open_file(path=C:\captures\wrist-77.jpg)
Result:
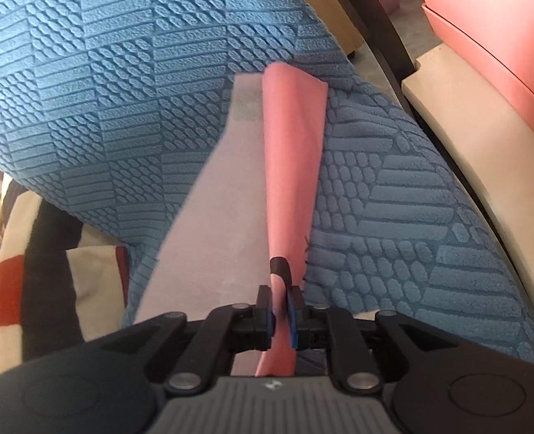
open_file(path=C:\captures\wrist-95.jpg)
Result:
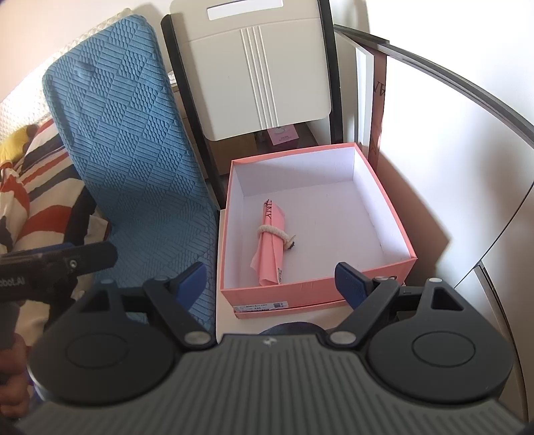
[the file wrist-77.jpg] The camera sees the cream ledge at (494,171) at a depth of 0.13 meters.
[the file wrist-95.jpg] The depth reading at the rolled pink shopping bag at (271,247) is 0.45 meters.
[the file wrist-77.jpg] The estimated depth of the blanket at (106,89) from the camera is 0.20 meters.
